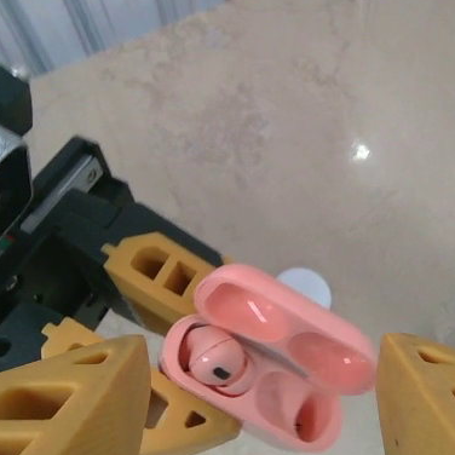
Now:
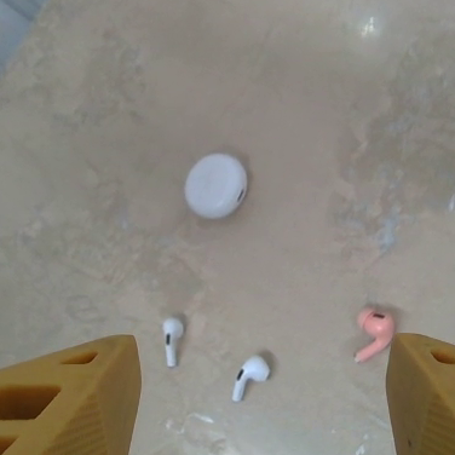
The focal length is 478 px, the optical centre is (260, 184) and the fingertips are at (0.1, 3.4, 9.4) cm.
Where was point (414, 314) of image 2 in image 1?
out of view
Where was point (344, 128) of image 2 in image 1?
[428, 319]
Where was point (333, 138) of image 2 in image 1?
[416, 321]
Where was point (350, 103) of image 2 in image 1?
[442, 300]
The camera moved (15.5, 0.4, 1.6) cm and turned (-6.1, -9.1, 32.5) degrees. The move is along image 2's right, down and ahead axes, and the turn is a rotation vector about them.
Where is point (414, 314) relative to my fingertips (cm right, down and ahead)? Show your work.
In image 1: out of view, so can't triangulate
Depth ≈ 27.1 cm
Right of the camera = (x − centre x) × depth / focal length = (414 − 260) × 27.1 / 478 = 8.7 cm
Down from the camera = (y − centre y) × depth / focal length = (314 − 184) × 27.1 / 478 = 7.4 cm
From the fingertips = (right, down, depth) − fingertips = (8.7, 7.4, 27.1) − (0.1, 3.4, 9.4) = (8.6, 4.0, 17.7) cm
Is that point where the fingertips would close? no
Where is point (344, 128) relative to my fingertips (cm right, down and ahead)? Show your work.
In image 1: (428, 319)
Lens distortion: small
Corrected for the turn = (428, 319) rotated by (6.1, 9.1, -32.5) degrees = (549, 137)
Parallax in x = 549 − 344 = 205 px
Pixels from centre = 549 − 260 = 289 px
Depth = (focal length × move right − pixels from centre × move ahead) / parallax = (478 × 15.5 − 289 × 1.6) / 205 = (7409 − 462.4) / 205 = 6946.6 / 205 = 33.9 cm
Right of the camera = (x − centre x) × depth / focal length = (344 − 260) × 33.9 / 478 = 6.0 cm
Down from the camera = (y − centre y) × depth / focal length = (128 − 184) × 33.9 / 478 = -4.0 cm
From the fingertips = (right, down, depth) − fingertips = (6.0, -4.0, 33.9) − (0.1, 3.4, 9.4) = (5.9, -7.4, 24.5) cm
Is that point where the fingertips would close? no
